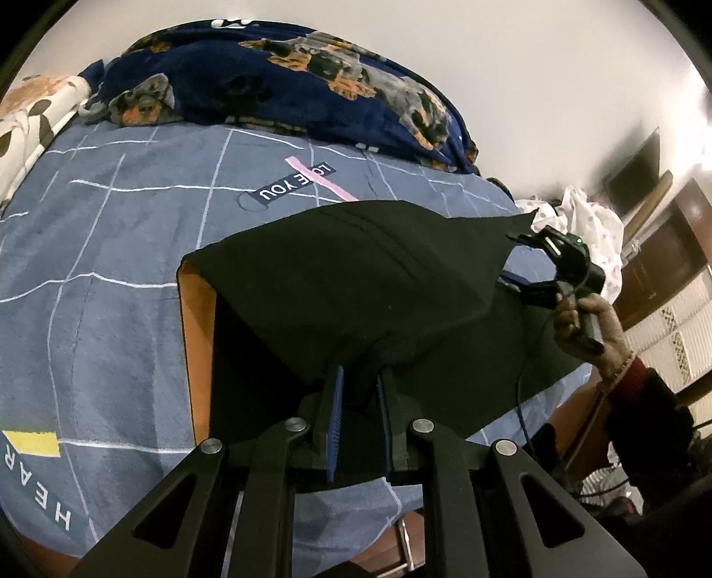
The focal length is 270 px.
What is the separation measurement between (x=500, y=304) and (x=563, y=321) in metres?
0.099

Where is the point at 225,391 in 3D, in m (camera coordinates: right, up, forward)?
(-0.086, -0.059, 0.158)

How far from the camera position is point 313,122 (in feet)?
1.129

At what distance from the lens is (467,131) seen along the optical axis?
595 mm

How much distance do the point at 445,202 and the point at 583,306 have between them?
0.298 metres

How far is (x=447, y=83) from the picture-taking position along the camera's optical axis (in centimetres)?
48.1

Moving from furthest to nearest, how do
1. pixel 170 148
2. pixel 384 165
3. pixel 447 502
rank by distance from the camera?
pixel 384 165 → pixel 170 148 → pixel 447 502

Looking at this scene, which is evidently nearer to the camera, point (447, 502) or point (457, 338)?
point (447, 502)

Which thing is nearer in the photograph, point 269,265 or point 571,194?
point 269,265

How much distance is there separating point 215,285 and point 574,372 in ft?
1.904

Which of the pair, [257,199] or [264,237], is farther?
[257,199]

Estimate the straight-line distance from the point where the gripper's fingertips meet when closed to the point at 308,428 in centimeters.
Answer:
5.5

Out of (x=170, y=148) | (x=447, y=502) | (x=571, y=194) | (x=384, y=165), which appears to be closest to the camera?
(x=447, y=502)

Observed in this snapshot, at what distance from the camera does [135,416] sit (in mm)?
115

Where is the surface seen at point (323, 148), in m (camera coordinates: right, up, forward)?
(-0.051, 0.233, 0.370)

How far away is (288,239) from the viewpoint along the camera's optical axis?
7.60 inches

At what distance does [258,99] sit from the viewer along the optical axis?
11.33 inches

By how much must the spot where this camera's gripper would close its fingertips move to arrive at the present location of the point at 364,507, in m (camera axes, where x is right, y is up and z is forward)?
(0.006, -0.111, 0.022)

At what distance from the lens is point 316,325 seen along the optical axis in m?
0.177

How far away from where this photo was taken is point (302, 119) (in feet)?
1.104

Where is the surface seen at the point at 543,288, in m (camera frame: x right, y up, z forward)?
(0.290, 0.020, 0.355)

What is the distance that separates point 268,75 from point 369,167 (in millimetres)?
219

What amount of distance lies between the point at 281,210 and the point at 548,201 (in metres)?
1.333

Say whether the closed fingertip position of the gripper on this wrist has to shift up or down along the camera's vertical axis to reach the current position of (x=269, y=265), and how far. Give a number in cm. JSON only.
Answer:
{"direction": "up", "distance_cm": 6.0}

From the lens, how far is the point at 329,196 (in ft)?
1.034

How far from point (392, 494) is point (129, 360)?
0.207m

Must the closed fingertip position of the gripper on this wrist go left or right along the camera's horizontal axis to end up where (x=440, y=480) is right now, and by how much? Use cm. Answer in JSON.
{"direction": "right", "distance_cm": 2.1}
